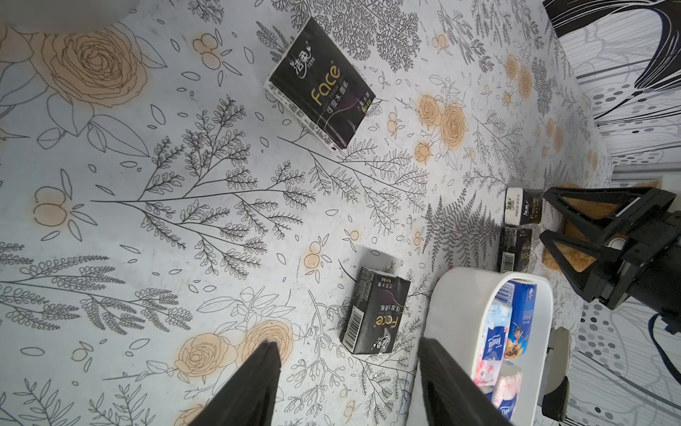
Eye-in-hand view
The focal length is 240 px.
Q: Length of the straight line joining the black tissue packets @ (321, 82) and the spot at pixel (121, 308)?
A: The distance is about 167 mm.
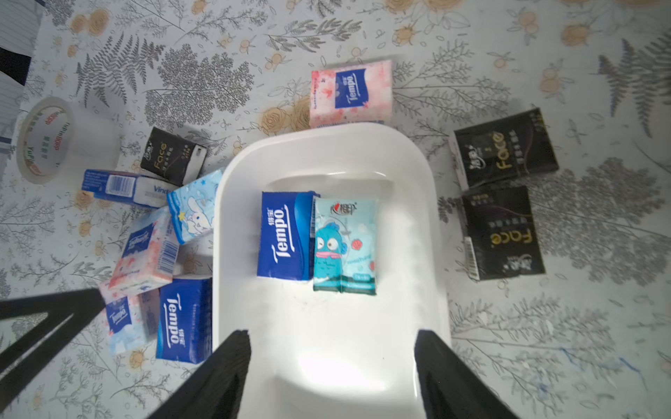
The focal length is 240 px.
Q: Length of the straight line joining the dark blue tempo packet @ (285, 235) and the teal fish packet @ (345, 242)?
A: The distance is about 52 mm.
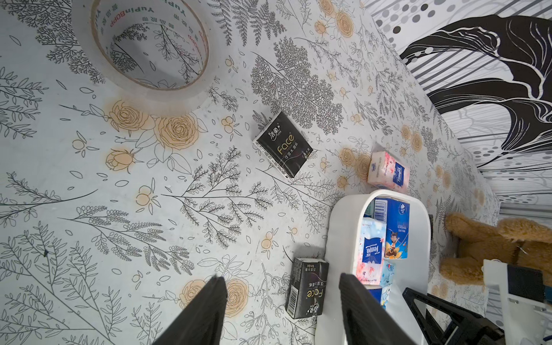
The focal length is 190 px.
Q: Length of the straight line joining the spot at pixel (392, 114) and the tape roll @ (149, 50)?
A: The distance is about 386 mm.
